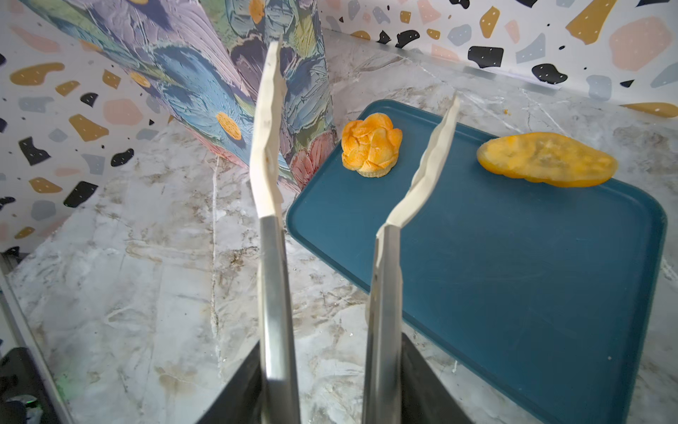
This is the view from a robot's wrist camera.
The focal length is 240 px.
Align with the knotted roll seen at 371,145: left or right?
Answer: Right.
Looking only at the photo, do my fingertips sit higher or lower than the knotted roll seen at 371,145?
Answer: Lower.
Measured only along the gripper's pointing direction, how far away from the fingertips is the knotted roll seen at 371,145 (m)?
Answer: ~0.252 metres.
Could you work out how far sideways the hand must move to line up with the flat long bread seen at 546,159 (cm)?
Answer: Right by 25.2 centimetres.
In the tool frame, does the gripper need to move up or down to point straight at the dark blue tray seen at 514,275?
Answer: Down.
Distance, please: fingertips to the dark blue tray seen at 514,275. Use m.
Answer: ~0.264 metres.
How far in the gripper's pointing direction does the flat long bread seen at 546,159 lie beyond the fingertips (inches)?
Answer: ~8.2 inches.
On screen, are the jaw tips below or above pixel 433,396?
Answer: Above.
